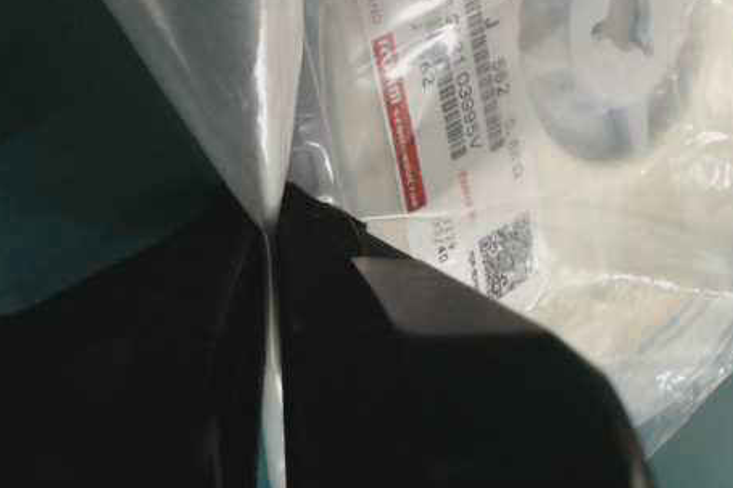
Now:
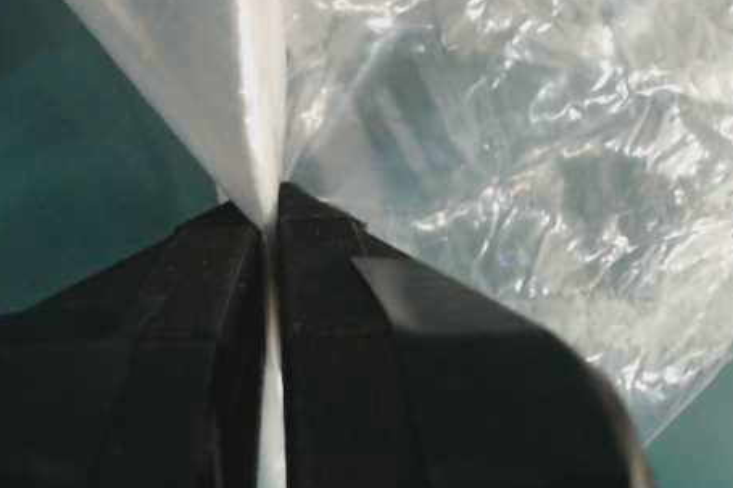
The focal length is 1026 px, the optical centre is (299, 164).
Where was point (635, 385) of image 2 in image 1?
[642, 399]
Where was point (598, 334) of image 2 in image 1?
[618, 344]
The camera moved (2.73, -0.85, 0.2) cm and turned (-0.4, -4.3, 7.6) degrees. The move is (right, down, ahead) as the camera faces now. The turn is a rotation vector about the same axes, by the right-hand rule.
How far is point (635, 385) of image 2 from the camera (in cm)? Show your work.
In image 1: (642, 399)
Lens distortion: small
Corrected for the turn = (642, 399) rotated by (0.4, 4.3, -7.6) degrees = (758, 344)
Disparity in x = 758 - 635 = 123 px
Pixels from centre = 758 - 299 = 459 px
Depth = (focal length * move right - pixels from centre * move ahead) / disparity = (1026 * 2.73 - 459 * 0.2) / 123 = (2800.98 - 91.8) / 123 = 2709.18 / 123 = 22.0 cm
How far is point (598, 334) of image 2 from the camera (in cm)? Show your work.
In image 1: (618, 344)
Lens distortion: small
Corrected for the turn = (618, 344) rotated by (0.4, 4.3, -7.6) degrees = (725, 291)
Disparity in x = 725 - 598 = 127 px
Pixels from centre = 725 - 299 = 426 px
Depth = (focal length * move right - pixels from centre * move ahead) / disparity = (1026 * 2.73 - 426 * 0.2) / 127 = (2800.98 - 85.2) / 127 = 2715.78 / 127 = 21.4 cm
